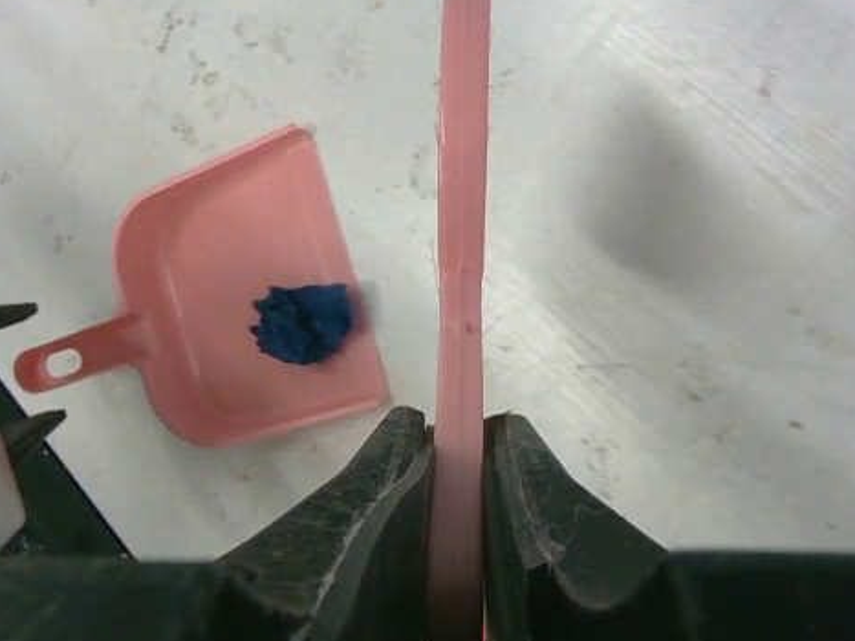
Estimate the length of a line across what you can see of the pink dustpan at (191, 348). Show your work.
True span ~ 14.6 cm
Edges: (144, 194), (221, 444)
Span in the image = sqrt((221 - 144)**2 + (444 - 194)**2) = 262 px
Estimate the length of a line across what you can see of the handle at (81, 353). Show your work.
True span ~ 7.2 cm
Edges: (15, 376), (143, 333)
Span in the image = sqrt((143 - 15)**2 + (376 - 333)**2) = 135 px
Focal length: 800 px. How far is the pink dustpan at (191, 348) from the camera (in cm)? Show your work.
Depth = focal length * true span / span in the image = 800 * 14.6 / 262 = 44.6 cm
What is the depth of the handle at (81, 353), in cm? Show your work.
Depth = focal length * true span / span in the image = 800 * 7.2 / 135 = 42.7 cm
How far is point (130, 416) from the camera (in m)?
0.47
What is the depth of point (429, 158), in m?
0.37
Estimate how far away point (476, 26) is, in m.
0.17
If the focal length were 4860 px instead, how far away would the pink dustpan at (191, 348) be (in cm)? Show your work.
Depth = focal length * true span / span in the image = 4860 * 14.6 / 262 = 270.8 cm
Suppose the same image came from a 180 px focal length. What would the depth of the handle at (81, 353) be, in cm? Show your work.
Depth = focal length * true span / span in the image = 180 * 7.2 / 135 = 9.6 cm
